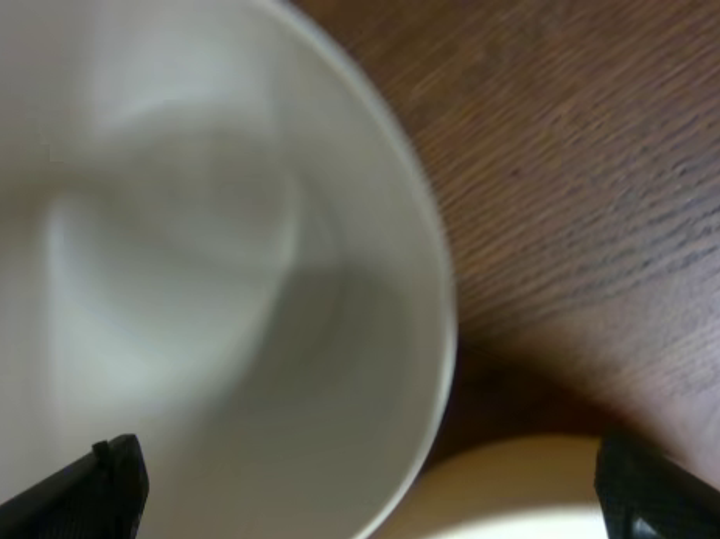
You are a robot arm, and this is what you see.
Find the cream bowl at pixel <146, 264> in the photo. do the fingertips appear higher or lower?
In the photo, the fingertips appear lower than the cream bowl at pixel <146, 264>.
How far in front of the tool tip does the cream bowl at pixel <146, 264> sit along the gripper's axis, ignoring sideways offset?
Roughly 4.1 in.
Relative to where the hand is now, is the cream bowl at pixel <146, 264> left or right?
Confirmed: left.
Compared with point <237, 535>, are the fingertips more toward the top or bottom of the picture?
The fingertips are closer to the top edge than point <237, 535>.
